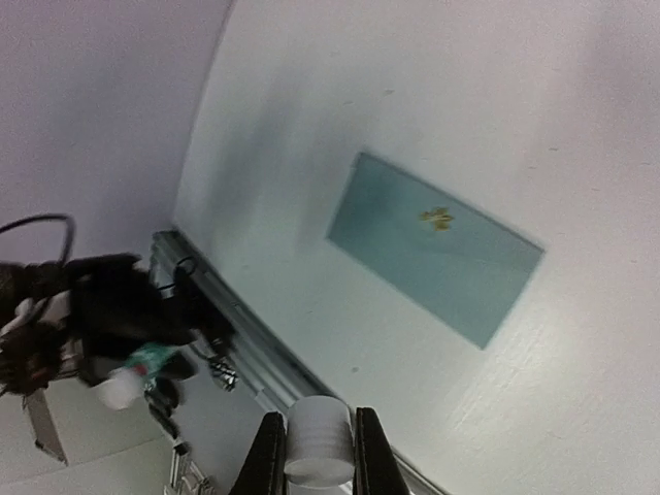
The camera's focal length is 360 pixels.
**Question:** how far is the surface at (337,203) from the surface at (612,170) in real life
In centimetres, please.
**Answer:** 29.3 centimetres

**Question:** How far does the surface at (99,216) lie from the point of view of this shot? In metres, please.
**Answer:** 0.573 metres

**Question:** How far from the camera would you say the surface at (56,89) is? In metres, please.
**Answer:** 0.406 metres

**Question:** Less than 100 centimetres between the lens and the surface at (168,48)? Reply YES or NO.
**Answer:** YES

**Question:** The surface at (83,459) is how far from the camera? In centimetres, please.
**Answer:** 122.6 centimetres

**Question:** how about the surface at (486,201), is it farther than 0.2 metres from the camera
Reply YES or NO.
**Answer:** YES

